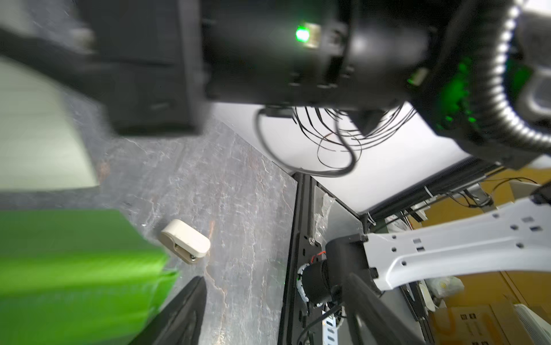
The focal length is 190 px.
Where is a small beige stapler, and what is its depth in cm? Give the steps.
Pixel: (185, 240)
Edge pixels: (165, 227), (204, 256)
Span in the image = sqrt((204 - 165)^2 + (256 - 227)^2) = 49 px
Actual span: about 6.4 cm
Depth = focal length * actual span / span in the image = 190 * 6.4 / 49 = 24.8 cm
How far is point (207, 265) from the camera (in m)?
0.289
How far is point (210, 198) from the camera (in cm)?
35.0
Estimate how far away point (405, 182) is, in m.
0.574
